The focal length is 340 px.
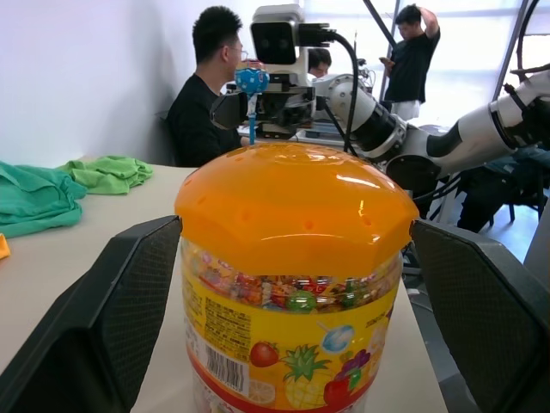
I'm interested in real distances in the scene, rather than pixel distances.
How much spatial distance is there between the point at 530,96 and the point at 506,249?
0.386 meters

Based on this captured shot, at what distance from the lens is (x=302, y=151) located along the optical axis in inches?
7.56

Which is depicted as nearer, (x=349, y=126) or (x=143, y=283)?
(x=143, y=283)

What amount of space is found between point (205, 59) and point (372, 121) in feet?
2.983

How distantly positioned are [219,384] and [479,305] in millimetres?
160

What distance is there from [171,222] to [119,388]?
47 mm

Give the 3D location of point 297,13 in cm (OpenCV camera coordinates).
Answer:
(2.4, -16.6, 29.0)

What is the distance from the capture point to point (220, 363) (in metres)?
0.183

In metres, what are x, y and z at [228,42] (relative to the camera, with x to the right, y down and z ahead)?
(-0.139, -0.550, 1.137)

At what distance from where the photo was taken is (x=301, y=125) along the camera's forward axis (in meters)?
0.340

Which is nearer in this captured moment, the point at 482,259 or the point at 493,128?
the point at 482,259

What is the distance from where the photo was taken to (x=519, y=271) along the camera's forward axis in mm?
66

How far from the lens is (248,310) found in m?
0.162

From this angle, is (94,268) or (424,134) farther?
(424,134)

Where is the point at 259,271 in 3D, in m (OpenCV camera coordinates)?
(-0.005, 0.028, 0.151)

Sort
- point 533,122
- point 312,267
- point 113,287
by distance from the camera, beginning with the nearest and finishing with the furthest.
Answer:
point 113,287
point 312,267
point 533,122

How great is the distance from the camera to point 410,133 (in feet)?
1.460

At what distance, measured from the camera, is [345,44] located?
1.032 feet

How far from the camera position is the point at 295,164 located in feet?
0.571

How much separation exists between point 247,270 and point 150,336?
80mm

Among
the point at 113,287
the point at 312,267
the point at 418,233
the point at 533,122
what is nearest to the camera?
the point at 113,287

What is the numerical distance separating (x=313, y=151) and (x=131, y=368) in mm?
153

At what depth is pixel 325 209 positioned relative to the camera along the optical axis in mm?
149
